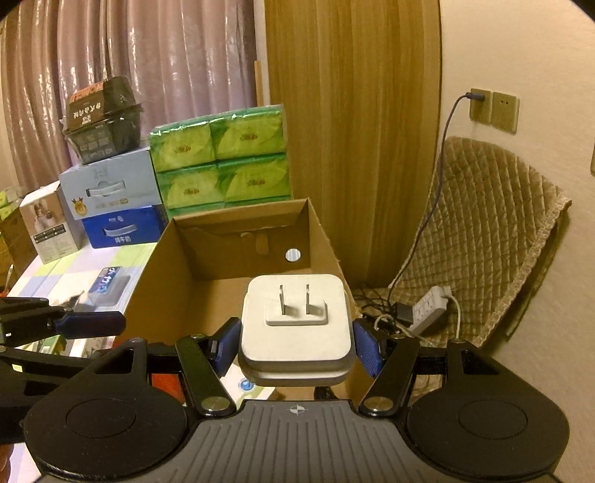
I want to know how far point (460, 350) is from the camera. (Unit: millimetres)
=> Approximately 78mm.
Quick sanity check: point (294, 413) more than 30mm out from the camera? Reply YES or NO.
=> YES
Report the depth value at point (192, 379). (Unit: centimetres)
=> Maybe 6.7cm.
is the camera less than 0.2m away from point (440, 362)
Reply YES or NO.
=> YES
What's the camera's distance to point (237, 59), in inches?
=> I'd estimate 44.3in.
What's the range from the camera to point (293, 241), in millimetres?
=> 437mm, roughly.
